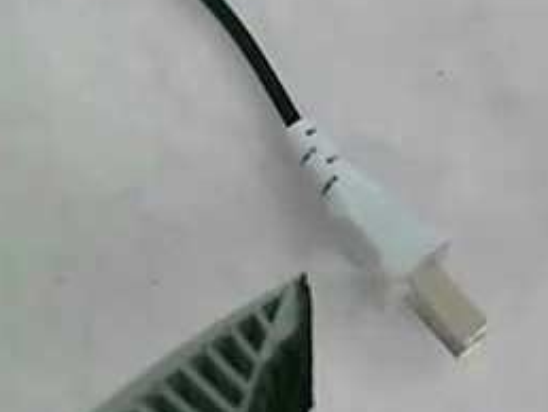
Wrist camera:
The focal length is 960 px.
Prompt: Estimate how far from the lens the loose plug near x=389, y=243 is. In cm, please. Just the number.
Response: 16.6

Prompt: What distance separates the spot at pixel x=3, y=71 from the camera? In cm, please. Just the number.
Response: 20.2

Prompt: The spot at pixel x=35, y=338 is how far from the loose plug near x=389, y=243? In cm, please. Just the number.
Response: 7.5

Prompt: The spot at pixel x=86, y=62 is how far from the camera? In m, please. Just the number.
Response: 0.199

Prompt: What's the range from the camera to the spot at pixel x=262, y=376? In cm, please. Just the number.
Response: 10.8

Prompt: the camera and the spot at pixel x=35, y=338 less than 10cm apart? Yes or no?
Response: no

